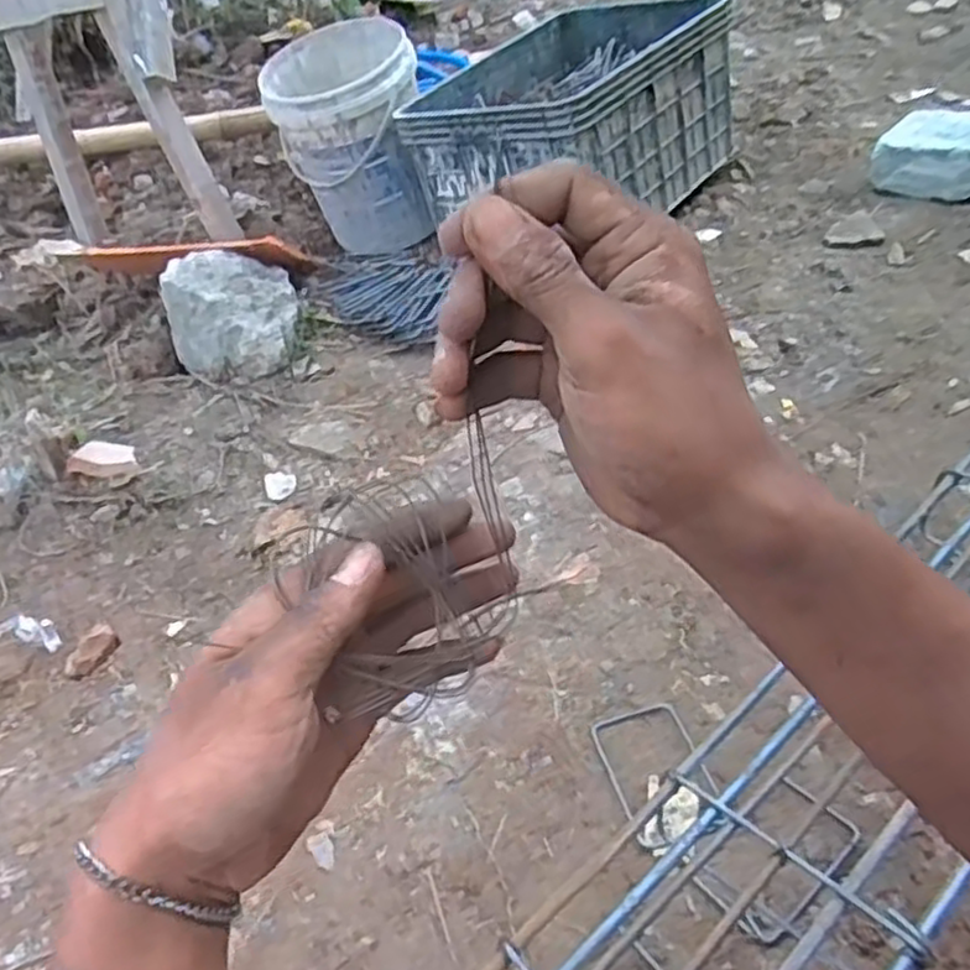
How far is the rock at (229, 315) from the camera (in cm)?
146.2
